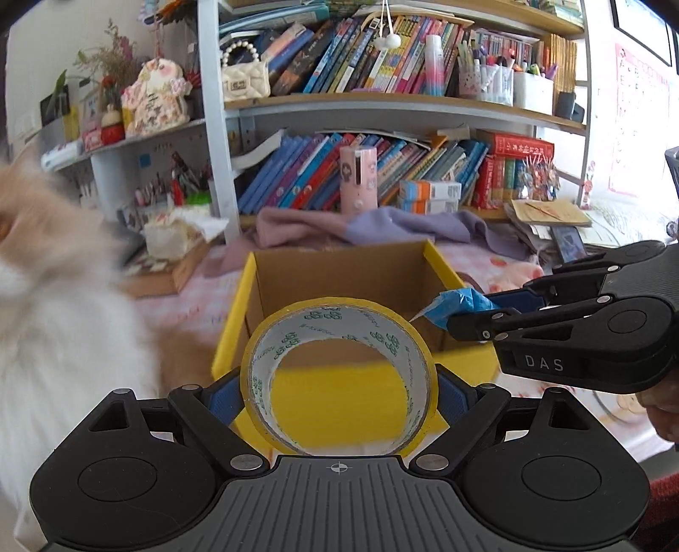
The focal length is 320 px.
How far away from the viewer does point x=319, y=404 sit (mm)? 242 mm
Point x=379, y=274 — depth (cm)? 42.2 cm
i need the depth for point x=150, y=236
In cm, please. 51.7 cm
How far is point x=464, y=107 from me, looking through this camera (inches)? 23.4 in
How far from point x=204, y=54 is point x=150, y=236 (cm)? 39.7 cm
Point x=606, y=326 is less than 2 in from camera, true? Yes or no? no
